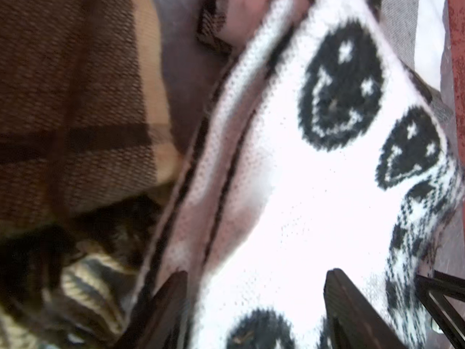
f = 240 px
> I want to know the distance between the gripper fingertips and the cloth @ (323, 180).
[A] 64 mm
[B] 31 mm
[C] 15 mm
A
